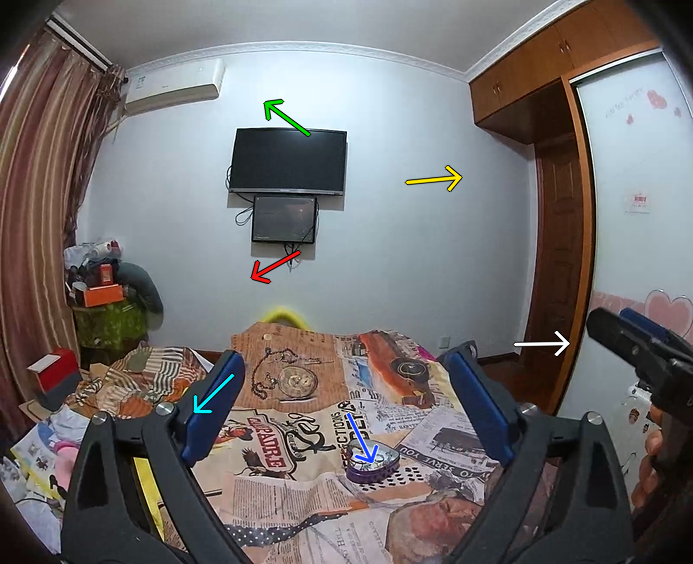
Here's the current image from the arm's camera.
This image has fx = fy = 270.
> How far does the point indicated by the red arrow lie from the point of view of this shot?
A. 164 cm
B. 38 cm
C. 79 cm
A
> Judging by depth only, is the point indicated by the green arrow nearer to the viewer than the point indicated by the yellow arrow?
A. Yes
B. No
A
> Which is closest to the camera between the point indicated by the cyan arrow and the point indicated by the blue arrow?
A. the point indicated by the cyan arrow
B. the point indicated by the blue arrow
A
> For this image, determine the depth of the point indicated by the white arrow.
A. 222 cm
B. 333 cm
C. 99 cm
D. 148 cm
D
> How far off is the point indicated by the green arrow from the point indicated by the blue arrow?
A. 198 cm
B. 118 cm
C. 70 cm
A
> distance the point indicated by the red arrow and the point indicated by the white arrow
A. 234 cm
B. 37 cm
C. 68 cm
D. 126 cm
A
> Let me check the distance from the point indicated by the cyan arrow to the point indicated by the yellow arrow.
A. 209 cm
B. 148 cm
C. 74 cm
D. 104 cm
A
